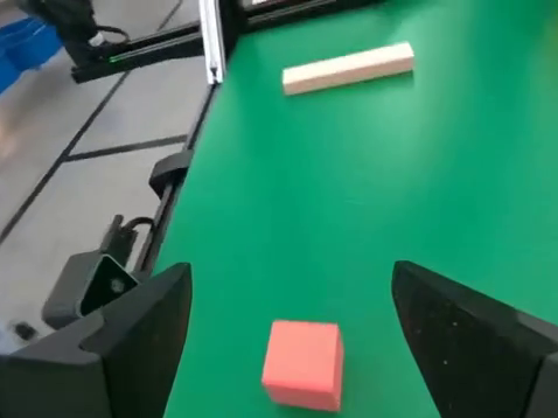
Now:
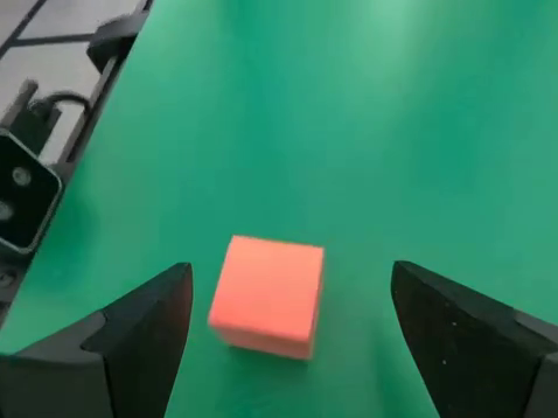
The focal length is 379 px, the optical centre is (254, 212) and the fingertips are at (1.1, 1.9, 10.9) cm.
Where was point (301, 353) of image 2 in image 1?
[331, 406]
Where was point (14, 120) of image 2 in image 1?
[109, 244]
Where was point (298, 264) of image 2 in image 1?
[322, 336]
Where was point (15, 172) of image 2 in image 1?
[113, 283]
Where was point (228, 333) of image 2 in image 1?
[275, 392]
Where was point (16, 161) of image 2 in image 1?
[113, 275]
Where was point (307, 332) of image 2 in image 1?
[331, 385]
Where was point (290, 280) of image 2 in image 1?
[316, 348]
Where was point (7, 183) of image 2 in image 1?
[108, 292]
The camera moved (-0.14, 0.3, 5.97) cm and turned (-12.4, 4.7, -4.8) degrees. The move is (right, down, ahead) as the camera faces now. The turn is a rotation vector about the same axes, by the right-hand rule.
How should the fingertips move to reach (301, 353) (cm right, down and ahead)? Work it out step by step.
In image 1: (331, 406)
Lens distortion: small
Corrected for the turn = (331, 406) rotated by (12.4, -4.7, 4.8) degrees = (282, 314)
Parallax in y = 314 - 353 = -39 px
Pixels from centre = 314 - 212 = 102 px
Depth = (focal length * move down - pixels from centre * move ahead) / parallax = (379 * 0.3 - 102 * 5.97) / (-39) = (113.7 - 608.94) / (-39) = -495.24 / (-39) = 12.7 cm
Right of the camera = (x - centre x) * depth / focal length = (301 - 254) * 12.7 / 379 = 1.6 cm
Down from the camera = (y - centre y) * depth / focal length = (353 - 212) * 12.7 / 379 = 4.7 cm
Offset = (right, down, depth) - fingertips = (1.6, 4.7, 12.7) - (1.1, 1.9, 10.9) = (0.5, 2.8, 1.8) cm
Would closing now pinch that exact spot? no
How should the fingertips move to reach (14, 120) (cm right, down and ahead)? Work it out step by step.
In image 1: (109, 244)
Lens distortion: small
Corrected for the turn = (109, 244) rotated by (12.4, -4.7, 4.8) degrees = (72, 147)
Parallax in x = 72 - 14 = 58 px
Pixels from centre = 72 - 254 = -182 px
Depth = (focal length * move right - pixels from centre * move ahead) / parallax = (379 * (-0.14) - (-182) * 5.97) / 58 = (-53.06 - (-1086.54)) / 58 = 1033.48 / 58 = 17.8 cm
Right of the camera = (x - centre x) * depth / focal length = (14 - 254) * 17.8 / 379 = -11.3 cm
Down from the camera = (y - centre y) * depth / focal length = (120 - 212) * 17.8 / 379 = -4.3 cm
Offset = (right, down, depth) - fingertips = (-11.3, -4.3, 17.8) - (1.1, 1.9, 10.9) = (-12.4, -6.2, 6.9) cm
Would closing now pinch that exact spot? no
